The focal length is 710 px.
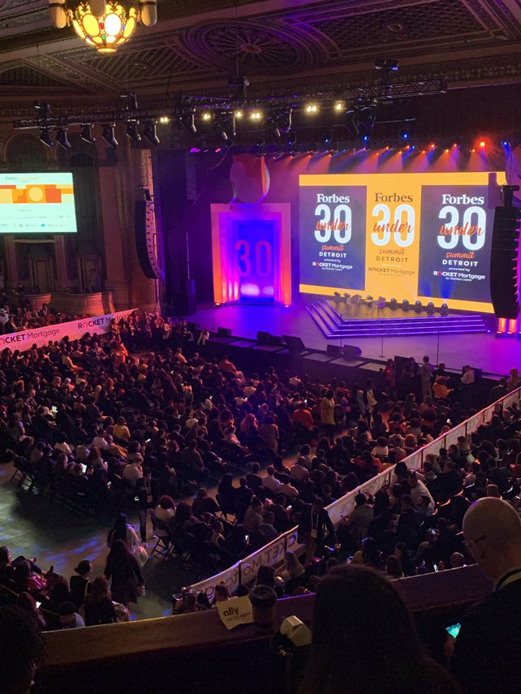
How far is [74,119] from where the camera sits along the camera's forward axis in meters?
15.2

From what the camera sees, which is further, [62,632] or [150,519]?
[150,519]

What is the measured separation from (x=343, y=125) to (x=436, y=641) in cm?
1265

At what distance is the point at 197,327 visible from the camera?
18.5 meters

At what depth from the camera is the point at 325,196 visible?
65.8ft

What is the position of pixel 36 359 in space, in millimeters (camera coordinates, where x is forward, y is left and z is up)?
(14646, 4596, -266)

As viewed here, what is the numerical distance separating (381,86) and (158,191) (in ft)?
36.6

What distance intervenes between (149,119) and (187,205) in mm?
7216

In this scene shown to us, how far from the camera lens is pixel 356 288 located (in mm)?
19918

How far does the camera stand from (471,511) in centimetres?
217

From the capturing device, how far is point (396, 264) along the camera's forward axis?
62.2 feet

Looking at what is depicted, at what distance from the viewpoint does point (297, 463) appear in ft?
30.2

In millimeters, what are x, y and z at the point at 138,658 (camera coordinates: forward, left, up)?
(2187, 372, -950)

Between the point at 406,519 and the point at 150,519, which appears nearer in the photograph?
the point at 406,519

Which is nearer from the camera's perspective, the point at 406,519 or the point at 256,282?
the point at 406,519

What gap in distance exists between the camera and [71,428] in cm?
1114

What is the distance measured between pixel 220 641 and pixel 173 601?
207 inches

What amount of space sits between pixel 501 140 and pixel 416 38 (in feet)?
8.61

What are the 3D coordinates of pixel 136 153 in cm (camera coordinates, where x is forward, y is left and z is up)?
(2080, 361, 564)

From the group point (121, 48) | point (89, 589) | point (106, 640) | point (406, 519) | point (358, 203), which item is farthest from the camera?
point (358, 203)

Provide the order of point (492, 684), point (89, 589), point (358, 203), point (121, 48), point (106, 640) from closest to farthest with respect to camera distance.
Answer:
point (492, 684) → point (106, 640) → point (89, 589) → point (121, 48) → point (358, 203)

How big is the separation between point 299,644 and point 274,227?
20064 millimetres

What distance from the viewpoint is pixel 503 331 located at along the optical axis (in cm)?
1797
